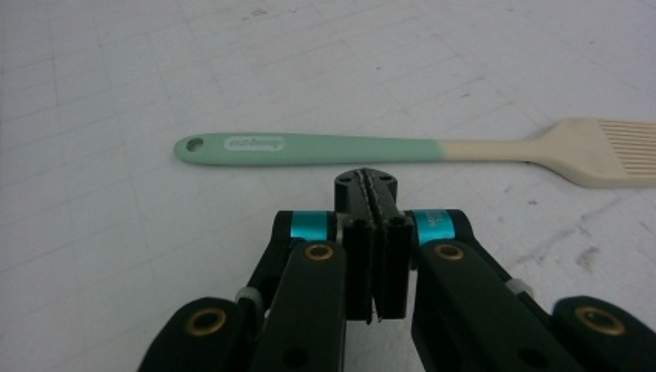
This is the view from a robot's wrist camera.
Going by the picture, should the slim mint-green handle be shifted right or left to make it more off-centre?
Left
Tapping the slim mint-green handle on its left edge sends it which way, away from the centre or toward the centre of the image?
Toward the centre
